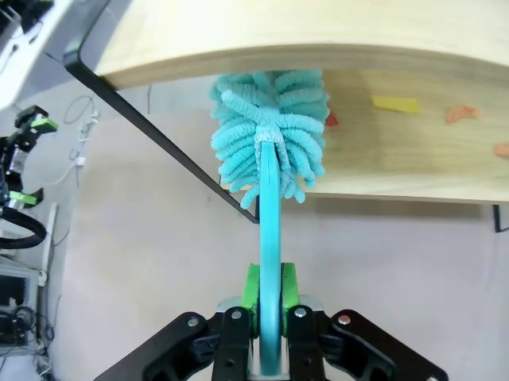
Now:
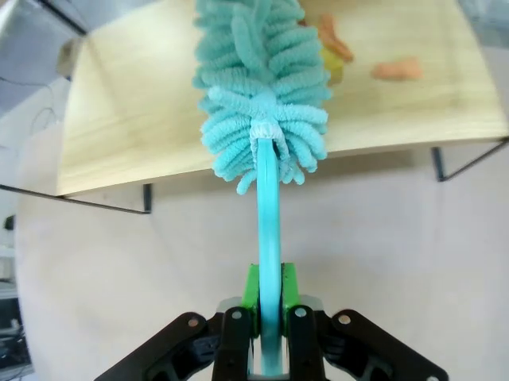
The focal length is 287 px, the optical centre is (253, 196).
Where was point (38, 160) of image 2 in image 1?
[118, 148]
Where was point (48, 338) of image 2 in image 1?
[91, 332]
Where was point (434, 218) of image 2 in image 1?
[490, 260]
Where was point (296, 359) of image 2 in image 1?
on the gripper
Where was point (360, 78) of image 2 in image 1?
[487, 153]
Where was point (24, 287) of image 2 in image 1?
[71, 274]
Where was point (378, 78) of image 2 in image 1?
[496, 155]
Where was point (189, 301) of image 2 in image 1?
hidden
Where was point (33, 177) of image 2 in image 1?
[108, 163]
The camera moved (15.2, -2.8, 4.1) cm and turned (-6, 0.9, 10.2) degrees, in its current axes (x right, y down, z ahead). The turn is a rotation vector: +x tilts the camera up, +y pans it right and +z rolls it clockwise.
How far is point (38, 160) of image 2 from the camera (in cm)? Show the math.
Same point in image 1: (118, 148)
Lens distortion: too large to triangulate
Depth by eye ≈ 48.5 cm
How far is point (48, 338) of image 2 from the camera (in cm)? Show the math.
Same point in image 1: (91, 332)
Lens distortion: too large to triangulate
Depth by eye ≈ 43.0 cm
